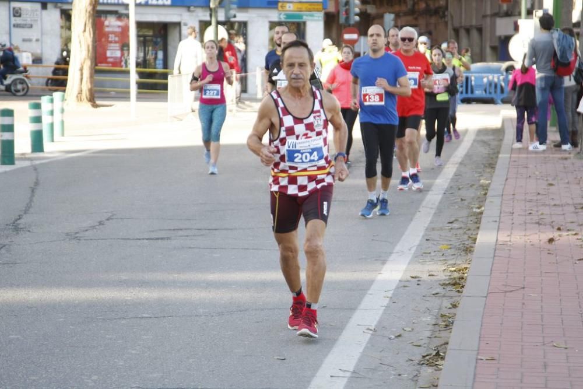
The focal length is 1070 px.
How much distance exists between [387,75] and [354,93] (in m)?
0.64

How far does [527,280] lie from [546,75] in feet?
31.4

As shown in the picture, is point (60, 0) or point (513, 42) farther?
point (60, 0)

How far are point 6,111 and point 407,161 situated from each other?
649 cm

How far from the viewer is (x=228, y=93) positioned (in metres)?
28.9

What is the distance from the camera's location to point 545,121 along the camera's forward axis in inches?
644

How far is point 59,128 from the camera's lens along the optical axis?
20766mm

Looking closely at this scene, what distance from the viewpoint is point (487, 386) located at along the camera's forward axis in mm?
4797

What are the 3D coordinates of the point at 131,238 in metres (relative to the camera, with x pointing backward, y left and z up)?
(-9.44, 1.42, -0.39)

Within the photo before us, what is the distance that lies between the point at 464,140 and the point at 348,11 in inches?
572

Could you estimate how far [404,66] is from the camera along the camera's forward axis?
11.3 metres

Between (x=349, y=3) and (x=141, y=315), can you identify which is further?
(x=349, y=3)

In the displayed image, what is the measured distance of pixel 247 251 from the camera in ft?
29.0

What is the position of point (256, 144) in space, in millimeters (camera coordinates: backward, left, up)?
(-6156, 200, 290)

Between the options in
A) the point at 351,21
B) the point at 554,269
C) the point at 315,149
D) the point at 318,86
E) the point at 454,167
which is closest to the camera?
the point at 315,149

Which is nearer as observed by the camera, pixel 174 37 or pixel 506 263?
pixel 506 263

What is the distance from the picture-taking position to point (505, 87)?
115ft

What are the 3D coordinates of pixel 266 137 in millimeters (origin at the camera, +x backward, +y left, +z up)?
(-21219, 493, 1126)

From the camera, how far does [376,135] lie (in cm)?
1063

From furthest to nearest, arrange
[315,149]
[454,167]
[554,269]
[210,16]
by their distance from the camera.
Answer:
[210,16], [454,167], [554,269], [315,149]

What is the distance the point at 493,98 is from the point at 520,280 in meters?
29.3

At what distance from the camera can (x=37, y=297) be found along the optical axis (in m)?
7.09

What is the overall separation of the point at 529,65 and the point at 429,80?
4.89 m
